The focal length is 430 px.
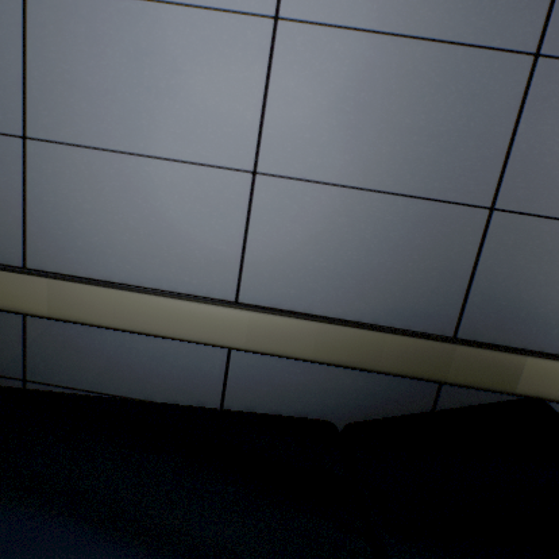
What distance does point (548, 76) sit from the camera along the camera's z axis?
4.44ft

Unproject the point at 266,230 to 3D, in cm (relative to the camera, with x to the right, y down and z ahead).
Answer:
(-5, -18, 153)

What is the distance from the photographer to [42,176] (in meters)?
1.47

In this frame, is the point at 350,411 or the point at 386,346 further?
the point at 350,411

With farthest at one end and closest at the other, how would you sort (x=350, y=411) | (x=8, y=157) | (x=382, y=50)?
(x=350, y=411) > (x=8, y=157) > (x=382, y=50)

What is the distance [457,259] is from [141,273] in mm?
1140

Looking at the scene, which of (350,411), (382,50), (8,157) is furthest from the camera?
(350,411)

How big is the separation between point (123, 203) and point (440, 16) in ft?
3.93

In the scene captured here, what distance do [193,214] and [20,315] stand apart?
811 mm

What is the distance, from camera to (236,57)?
1334mm

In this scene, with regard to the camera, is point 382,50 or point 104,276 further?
point 104,276

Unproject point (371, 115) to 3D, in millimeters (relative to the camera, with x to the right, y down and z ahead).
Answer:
(300, -541, 1394)

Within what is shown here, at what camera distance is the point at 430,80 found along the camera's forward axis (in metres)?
1.36

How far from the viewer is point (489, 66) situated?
1.34 meters

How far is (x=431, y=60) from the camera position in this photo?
1337mm

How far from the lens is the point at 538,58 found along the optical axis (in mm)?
1336

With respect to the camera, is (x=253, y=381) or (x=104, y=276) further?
(x=253, y=381)

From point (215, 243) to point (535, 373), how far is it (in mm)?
1240

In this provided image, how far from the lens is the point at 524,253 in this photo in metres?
1.55

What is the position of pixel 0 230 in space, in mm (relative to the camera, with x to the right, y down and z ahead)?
(-1038, -186, 1534)

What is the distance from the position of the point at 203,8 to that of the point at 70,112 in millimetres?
562

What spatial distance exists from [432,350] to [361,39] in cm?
109

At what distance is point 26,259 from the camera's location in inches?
61.9
